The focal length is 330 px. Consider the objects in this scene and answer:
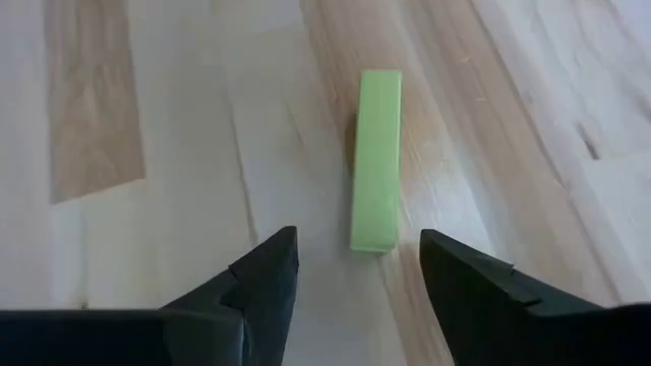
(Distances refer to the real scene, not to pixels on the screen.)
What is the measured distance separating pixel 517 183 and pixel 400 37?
82 millimetres

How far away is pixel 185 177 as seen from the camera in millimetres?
146

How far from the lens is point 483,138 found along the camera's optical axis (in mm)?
134

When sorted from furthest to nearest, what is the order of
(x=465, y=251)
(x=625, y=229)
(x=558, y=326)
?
(x=625, y=229)
(x=465, y=251)
(x=558, y=326)

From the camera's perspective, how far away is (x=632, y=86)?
13.2 cm

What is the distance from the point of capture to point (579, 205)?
4.86 inches

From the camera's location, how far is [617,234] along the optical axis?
0.392 ft

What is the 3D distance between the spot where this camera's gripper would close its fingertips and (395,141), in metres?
0.035

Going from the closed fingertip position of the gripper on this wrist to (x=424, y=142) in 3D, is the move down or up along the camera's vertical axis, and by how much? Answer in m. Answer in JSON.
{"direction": "up", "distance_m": 0.037}

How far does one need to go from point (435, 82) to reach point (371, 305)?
0.097 meters

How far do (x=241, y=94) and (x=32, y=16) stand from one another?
13.8 cm

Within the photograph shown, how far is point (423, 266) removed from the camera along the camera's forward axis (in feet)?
0.342

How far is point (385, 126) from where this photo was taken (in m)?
0.112

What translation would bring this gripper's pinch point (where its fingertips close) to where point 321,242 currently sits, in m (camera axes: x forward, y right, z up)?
(0.023, -0.014, -0.004)

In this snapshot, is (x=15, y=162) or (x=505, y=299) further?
(x=15, y=162)

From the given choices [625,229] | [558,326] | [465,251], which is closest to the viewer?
[558,326]

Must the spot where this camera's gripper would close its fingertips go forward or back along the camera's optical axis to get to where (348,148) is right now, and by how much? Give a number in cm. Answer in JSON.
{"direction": "forward", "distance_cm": 3.1}

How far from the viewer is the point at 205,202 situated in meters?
0.142

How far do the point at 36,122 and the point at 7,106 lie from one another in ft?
0.070

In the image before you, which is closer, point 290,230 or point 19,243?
point 290,230

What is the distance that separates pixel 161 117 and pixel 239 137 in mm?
42

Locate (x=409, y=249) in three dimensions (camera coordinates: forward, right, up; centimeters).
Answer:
(12.7, 3.1, -2.5)

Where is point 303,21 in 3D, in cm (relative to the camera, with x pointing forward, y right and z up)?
(15.9, -1.3, 8.0)

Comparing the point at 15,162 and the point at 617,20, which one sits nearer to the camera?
the point at 617,20

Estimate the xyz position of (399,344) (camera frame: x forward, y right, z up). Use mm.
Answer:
(120, 25, -58)

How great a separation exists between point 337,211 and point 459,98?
0.234 ft

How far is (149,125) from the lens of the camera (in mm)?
155
